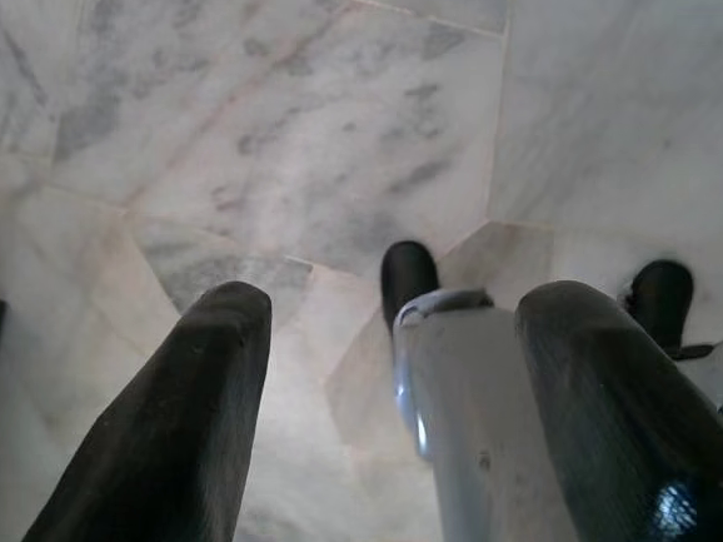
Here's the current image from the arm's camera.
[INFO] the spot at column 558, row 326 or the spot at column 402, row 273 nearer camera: the spot at column 558, row 326
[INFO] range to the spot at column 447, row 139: 60.3 cm
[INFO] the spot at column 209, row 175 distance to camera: 62.8 cm
